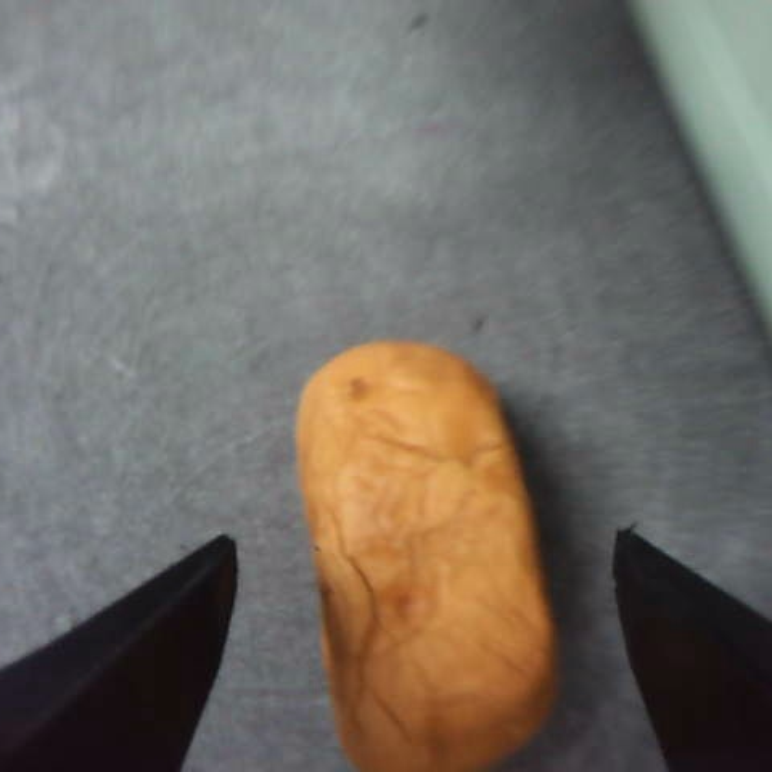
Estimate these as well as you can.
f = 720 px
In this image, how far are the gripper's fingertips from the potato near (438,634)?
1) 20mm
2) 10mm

1

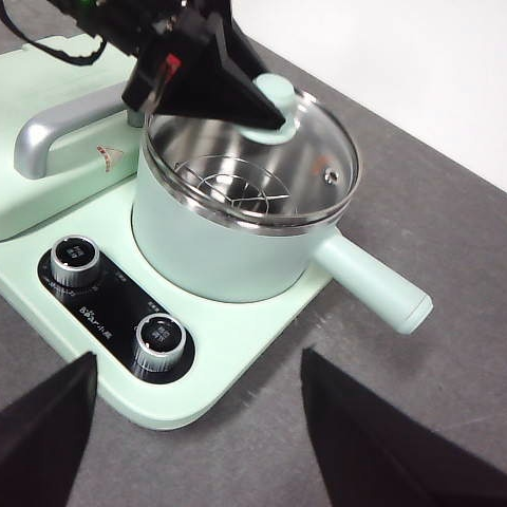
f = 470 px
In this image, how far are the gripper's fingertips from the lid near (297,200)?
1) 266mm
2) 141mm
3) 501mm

1

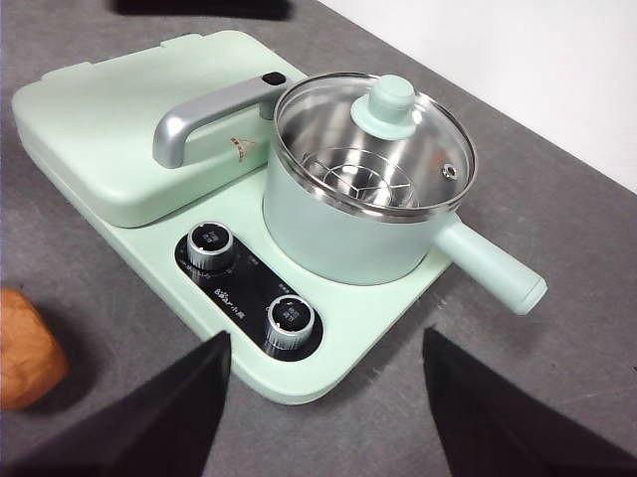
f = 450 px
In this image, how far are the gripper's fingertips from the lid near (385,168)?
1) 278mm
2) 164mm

1

